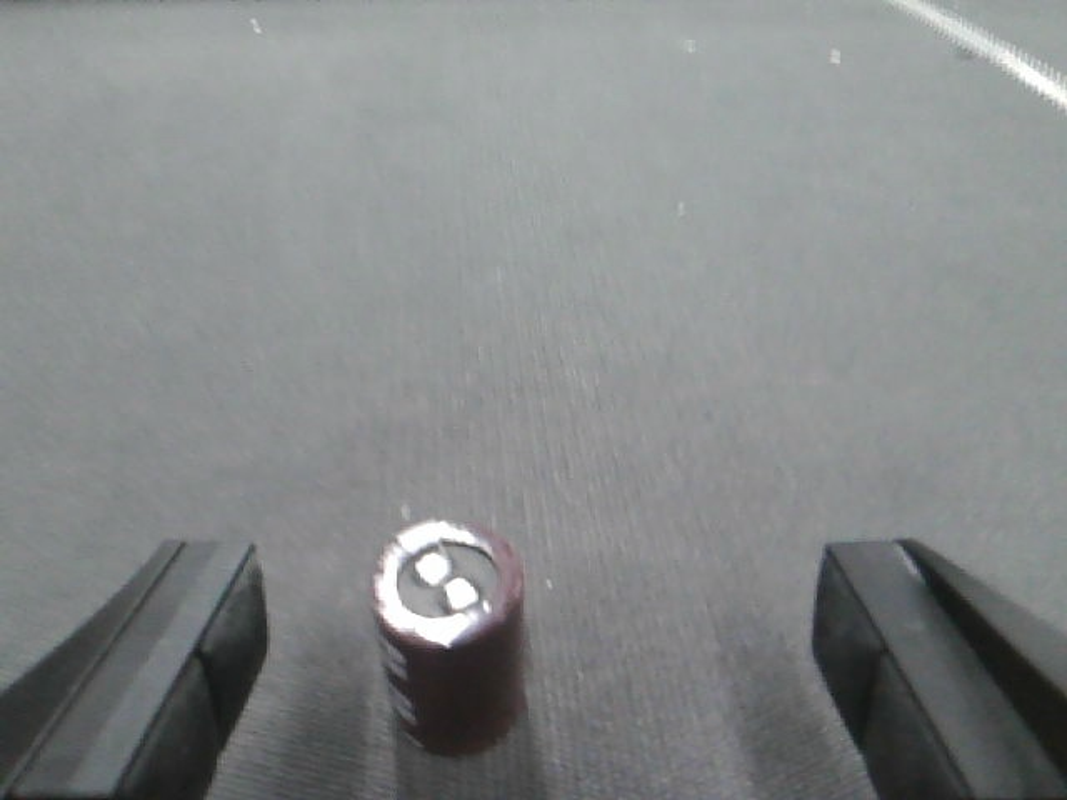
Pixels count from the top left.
Can I get the width of the cylindrical capacitor at (x=445, y=579)? Answer: 2.9 cm
Camera-to-cylindrical capacitor at (x=445, y=579) range? Answer: 16.0 cm
